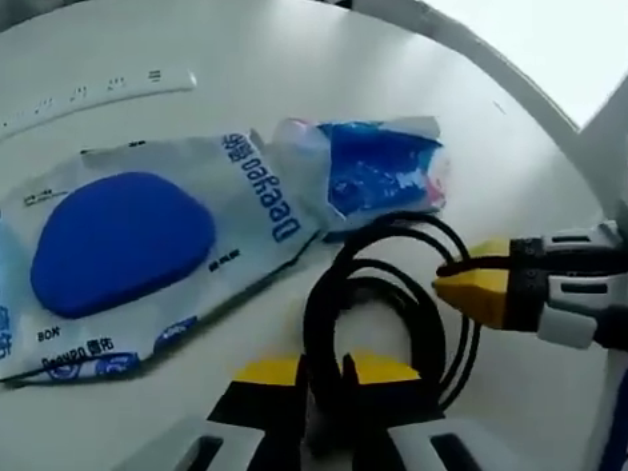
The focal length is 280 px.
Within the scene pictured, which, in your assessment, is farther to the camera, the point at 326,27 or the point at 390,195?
the point at 326,27

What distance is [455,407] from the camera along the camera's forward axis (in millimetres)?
137

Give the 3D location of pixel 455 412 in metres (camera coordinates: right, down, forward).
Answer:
(0.084, 0.113, 0.135)

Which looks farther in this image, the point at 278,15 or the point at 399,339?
the point at 278,15

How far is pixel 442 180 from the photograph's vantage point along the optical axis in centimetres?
24.8

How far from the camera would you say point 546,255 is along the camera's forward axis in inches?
4.94

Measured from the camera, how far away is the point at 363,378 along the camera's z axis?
0.089m

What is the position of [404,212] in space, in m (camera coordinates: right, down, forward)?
(0.066, -0.016, 0.198)

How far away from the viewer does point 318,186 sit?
0.573ft

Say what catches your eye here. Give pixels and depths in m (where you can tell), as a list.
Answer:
- coiled black cable [390,299]
- white table [259,56]: 0.281 m

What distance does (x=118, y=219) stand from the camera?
13.5cm

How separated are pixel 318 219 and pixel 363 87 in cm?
21.7

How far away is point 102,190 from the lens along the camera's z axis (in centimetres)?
13.9

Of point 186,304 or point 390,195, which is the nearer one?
point 186,304

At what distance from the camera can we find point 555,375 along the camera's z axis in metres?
0.165

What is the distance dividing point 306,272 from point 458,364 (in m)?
0.115

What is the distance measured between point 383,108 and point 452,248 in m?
0.177

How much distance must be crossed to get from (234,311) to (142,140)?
0.142m
